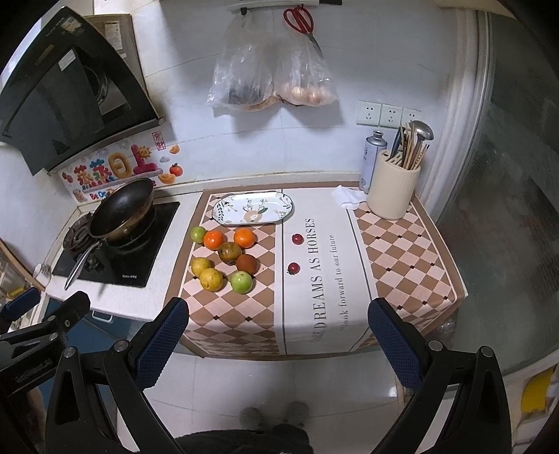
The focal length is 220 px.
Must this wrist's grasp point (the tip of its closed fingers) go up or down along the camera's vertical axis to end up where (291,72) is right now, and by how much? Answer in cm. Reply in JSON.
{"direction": "up", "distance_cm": 48.1}

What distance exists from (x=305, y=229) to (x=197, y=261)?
33.7 cm

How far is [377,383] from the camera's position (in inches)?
36.22

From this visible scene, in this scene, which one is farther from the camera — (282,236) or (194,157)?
(194,157)

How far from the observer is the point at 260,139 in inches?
27.85

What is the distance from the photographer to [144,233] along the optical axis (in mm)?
692

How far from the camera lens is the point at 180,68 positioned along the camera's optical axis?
18.69 inches

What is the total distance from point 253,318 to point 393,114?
795mm

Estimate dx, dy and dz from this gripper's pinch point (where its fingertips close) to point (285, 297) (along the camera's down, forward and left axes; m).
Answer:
(0.112, 0.393, -0.016)

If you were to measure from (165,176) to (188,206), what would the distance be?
0.18 metres

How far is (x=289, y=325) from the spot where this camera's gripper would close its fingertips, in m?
0.39

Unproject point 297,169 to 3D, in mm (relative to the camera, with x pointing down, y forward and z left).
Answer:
(-261, 806, -71)

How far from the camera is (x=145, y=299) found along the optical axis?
20.88 inches

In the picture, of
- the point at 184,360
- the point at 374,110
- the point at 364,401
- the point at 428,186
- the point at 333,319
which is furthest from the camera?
the point at 184,360

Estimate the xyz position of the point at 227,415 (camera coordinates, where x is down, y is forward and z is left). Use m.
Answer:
(0.966, 0.852, 0.277)

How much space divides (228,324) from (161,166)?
68.0 cm

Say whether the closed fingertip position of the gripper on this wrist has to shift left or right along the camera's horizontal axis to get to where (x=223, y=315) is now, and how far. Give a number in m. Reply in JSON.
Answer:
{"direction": "left", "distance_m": 0.138}

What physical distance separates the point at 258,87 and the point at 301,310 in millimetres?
601

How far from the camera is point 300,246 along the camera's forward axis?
0.63 metres

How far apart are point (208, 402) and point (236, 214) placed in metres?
1.05

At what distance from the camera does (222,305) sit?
1.692 ft

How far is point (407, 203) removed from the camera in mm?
621

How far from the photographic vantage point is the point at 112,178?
771 mm

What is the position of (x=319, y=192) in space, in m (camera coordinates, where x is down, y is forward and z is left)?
(-0.166, 0.788, -0.151)

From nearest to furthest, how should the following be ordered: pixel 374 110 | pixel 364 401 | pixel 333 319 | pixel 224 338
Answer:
pixel 333 319
pixel 224 338
pixel 374 110
pixel 364 401

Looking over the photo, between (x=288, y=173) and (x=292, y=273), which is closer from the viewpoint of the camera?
(x=292, y=273)

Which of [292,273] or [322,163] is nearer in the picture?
[292,273]
